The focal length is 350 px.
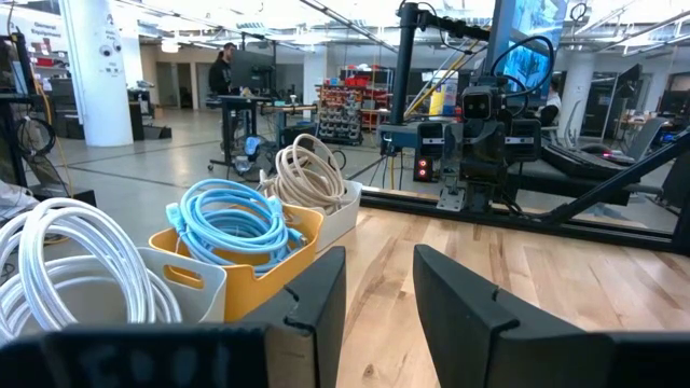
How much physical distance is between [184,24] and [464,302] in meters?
5.477

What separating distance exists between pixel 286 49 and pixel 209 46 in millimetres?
1049

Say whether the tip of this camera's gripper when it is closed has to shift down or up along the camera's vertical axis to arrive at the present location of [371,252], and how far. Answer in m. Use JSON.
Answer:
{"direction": "down", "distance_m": 0.057}

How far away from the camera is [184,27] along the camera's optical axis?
455.5 centimetres

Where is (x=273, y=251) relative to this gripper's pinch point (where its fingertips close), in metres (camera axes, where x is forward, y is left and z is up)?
(0.299, 0.097, -0.042)

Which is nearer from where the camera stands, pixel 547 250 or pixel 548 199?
pixel 547 250

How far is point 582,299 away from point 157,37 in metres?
5.570

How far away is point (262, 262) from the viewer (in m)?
0.419

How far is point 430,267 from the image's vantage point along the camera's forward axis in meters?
0.088

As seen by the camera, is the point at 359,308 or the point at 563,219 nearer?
the point at 359,308

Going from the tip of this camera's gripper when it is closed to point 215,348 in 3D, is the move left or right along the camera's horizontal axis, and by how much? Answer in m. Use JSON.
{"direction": "left", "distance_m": 0.024}

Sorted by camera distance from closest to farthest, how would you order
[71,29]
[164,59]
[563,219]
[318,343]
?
[318,343], [563,219], [71,29], [164,59]

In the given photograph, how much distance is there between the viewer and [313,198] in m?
0.531

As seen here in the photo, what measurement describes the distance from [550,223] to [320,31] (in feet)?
14.417

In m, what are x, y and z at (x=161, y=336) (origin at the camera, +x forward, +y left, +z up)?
(0.035, 0.019, -0.014)

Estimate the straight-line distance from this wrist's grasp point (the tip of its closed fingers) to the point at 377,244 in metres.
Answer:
0.416

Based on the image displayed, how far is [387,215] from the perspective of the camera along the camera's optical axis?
62.8cm

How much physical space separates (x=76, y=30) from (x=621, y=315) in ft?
15.847

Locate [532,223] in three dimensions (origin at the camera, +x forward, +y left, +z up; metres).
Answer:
(0.584, -0.309, -0.041)

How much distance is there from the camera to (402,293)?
40.6 centimetres

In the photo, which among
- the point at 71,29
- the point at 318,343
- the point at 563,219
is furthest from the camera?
the point at 71,29

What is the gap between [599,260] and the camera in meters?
0.479

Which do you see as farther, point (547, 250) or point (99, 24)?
point (99, 24)

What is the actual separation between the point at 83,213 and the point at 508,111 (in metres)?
0.533

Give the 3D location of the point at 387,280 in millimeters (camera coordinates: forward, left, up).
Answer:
(432, -49, -101)

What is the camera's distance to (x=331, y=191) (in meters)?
0.566

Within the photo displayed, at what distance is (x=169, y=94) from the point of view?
491.0cm
